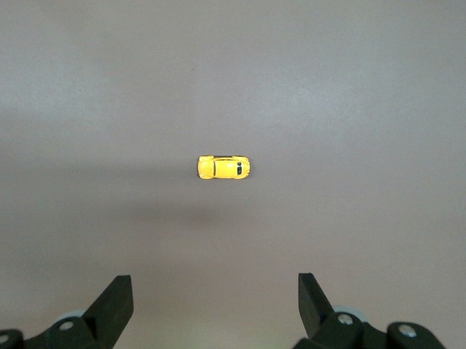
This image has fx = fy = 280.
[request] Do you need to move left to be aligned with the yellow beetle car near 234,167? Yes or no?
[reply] No
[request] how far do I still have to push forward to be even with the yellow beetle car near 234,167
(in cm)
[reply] 39.6
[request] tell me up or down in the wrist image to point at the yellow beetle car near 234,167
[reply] up
